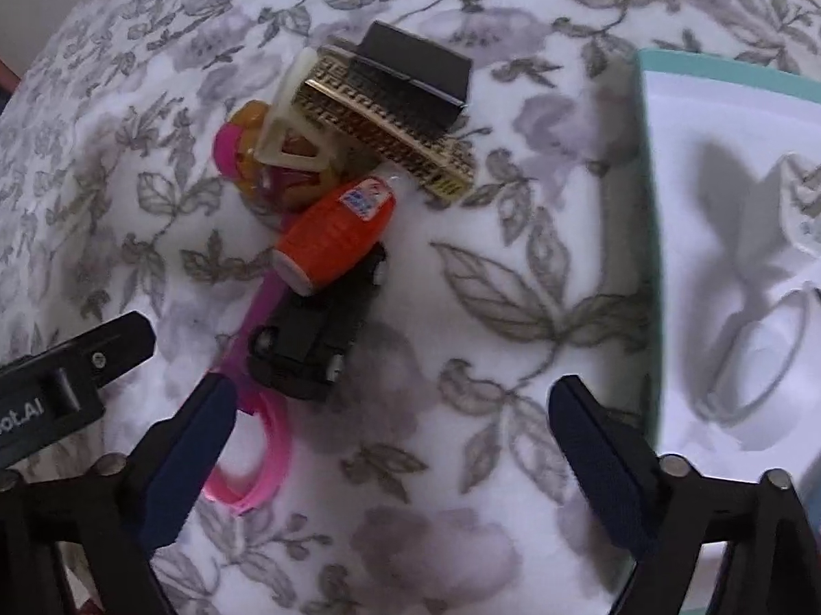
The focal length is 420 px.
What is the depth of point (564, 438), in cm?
9.5
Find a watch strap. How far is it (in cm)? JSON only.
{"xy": [258, 454], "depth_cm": 16.5}
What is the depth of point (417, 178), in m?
0.169
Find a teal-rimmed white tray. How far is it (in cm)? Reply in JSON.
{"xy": [690, 104], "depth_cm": 15.8}
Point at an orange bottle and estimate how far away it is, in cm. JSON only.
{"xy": [337, 233], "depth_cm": 15.2}
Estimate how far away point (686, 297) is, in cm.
13.6
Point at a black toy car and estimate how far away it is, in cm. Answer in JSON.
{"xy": [313, 330], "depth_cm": 14.5}
